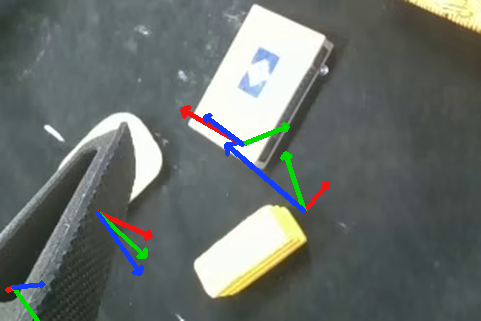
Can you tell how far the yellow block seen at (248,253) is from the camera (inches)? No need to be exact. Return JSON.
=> {"value_in": 12}
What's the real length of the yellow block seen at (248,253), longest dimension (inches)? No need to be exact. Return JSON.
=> {"value_in": 3}
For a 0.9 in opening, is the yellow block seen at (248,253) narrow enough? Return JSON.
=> {"value": false}
